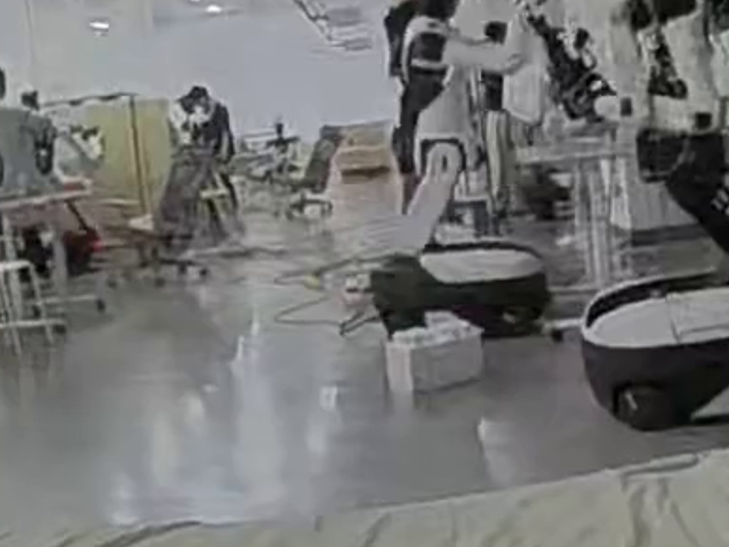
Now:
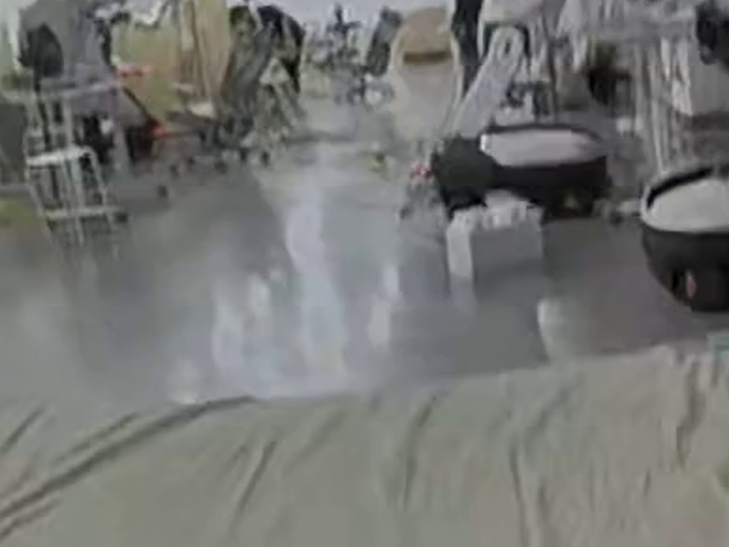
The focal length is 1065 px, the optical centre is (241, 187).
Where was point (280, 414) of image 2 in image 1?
[224, 538]
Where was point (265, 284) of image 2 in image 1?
[202, 400]
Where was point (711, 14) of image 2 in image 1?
[651, 134]
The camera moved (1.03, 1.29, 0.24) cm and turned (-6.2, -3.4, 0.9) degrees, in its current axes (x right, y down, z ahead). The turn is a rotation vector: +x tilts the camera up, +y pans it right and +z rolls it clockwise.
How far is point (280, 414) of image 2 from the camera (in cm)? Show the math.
Same point in image 1: (224, 538)
Lens distortion: too large to triangulate
Estimated depth ≈ 119.5 cm
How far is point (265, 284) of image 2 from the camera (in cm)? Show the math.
Same point in image 1: (202, 400)
Lens distortion: small
Corrected for the turn = (202, 400) rotated by (6.2, 3.4, -0.9) degrees = (268, 282)
Disparity in x = 268 - 265 = 3 px, too small to triangulate
Estimated depth ≈ 399.8 cm
